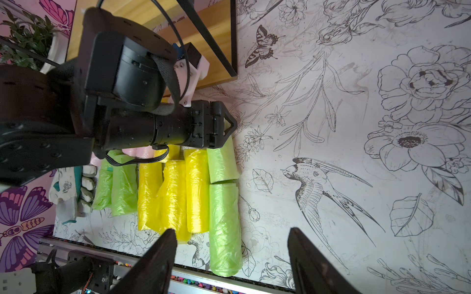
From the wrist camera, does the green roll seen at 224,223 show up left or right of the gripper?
To center on the green roll seen at 224,223, the arm must translate left.
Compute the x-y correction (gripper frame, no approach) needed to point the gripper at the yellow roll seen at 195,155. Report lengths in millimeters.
The in-plane displacement from the gripper axis to the yellow roll seen at 195,155 amounts to 72 millimeters left and 73 millimeters down.
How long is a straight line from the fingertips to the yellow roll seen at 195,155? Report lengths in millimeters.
Measured at the fingertips, my distance to the yellow roll seen at 195,155 is 236 millimeters.
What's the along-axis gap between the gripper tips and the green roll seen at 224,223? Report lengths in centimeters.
The fingertips would draw level with the green roll seen at 224,223 after a forward move of 12.7 centimeters.
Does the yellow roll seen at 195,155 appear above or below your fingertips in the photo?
The yellow roll seen at 195,155 appears above the fingertips in the photo.
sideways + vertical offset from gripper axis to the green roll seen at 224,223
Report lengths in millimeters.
In the tool frame, pointing the fingers straight at the green roll seen at 224,223 calls for a shift of 12 millimeters left and 142 millimeters down.
